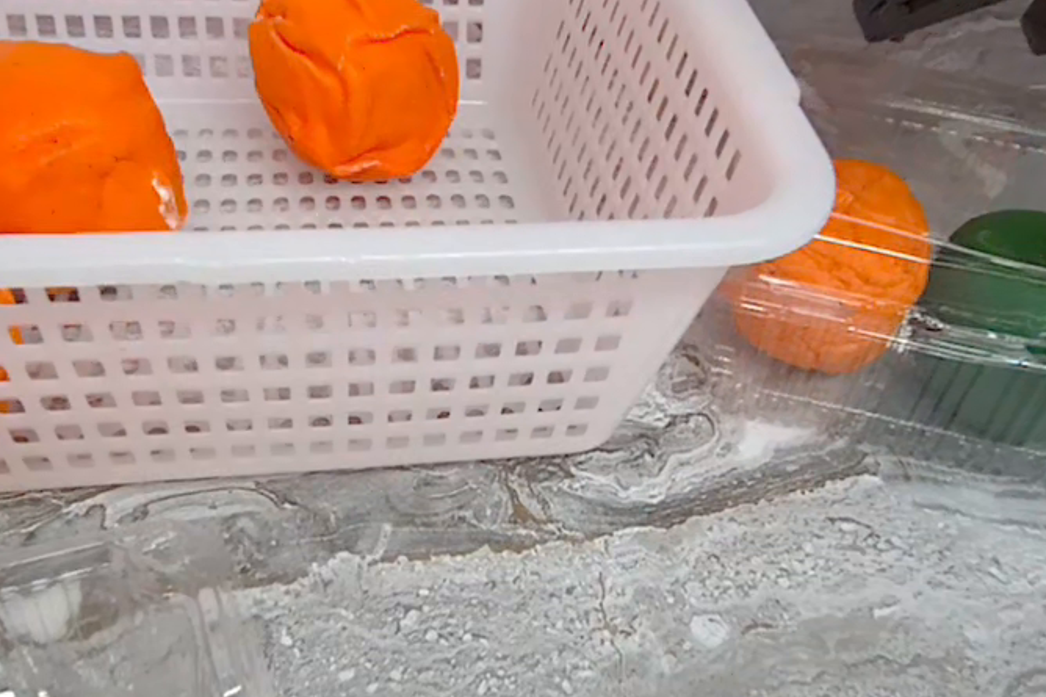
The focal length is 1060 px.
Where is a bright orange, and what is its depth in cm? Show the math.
Position in the image: (345, 44)
Edges: (254, 75), (459, 75)
Size in the image = 459 - 254 = 205 px
Physical size ≈ 7.4 cm
Distance from the camera = focal length · physical size / size in the image = 1060 · 7.4 / 205 = 38.3 cm
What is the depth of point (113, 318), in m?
0.230
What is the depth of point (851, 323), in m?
0.343
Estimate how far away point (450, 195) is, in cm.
41.4
